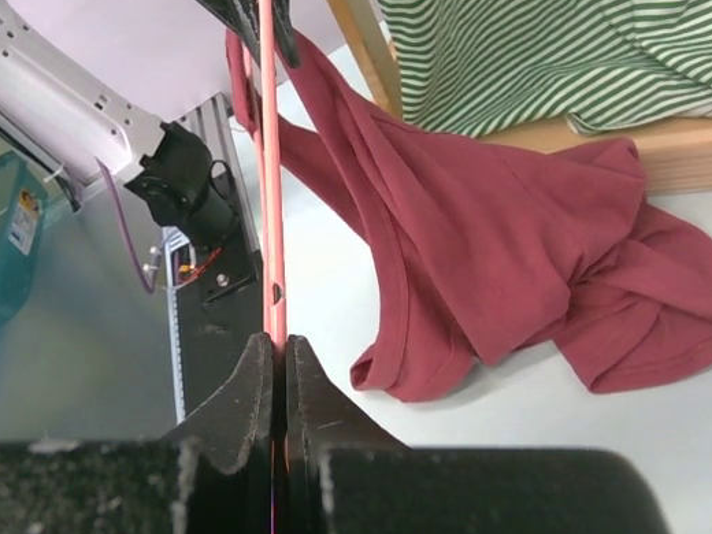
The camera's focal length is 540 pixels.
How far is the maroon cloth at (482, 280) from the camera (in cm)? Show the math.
True span ≈ 17.5 cm
Edges: (447, 392), (524, 150)
Span in the image = √((524 − 447)² + (392 − 150)²) = 254 px
Distance from the camera = focal length × true span / span in the image = 540 × 17.5 / 254 = 37.2 cm
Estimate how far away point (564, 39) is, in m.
0.500
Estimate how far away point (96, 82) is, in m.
0.512
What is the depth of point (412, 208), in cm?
32.0
